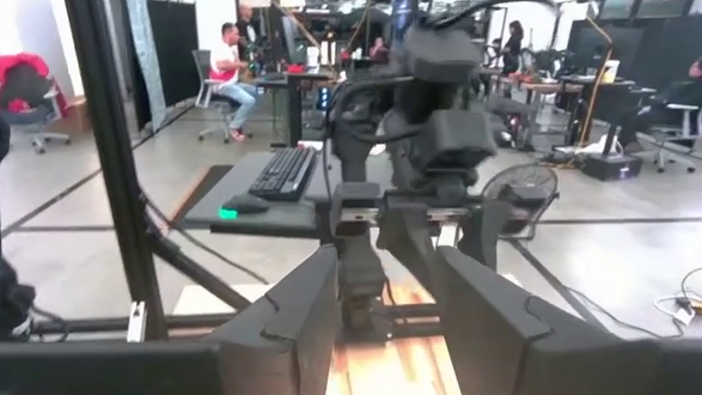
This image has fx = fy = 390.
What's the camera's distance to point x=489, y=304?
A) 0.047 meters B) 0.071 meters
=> B) 0.071 meters
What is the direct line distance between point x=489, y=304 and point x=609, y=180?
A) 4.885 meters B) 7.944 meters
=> A) 4.885 meters
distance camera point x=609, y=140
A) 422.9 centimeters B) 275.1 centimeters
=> A) 422.9 centimeters
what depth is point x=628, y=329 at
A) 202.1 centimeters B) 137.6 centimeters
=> A) 202.1 centimeters
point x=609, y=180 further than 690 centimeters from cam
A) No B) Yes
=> A) No
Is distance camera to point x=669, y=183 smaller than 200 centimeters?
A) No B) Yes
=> A) No
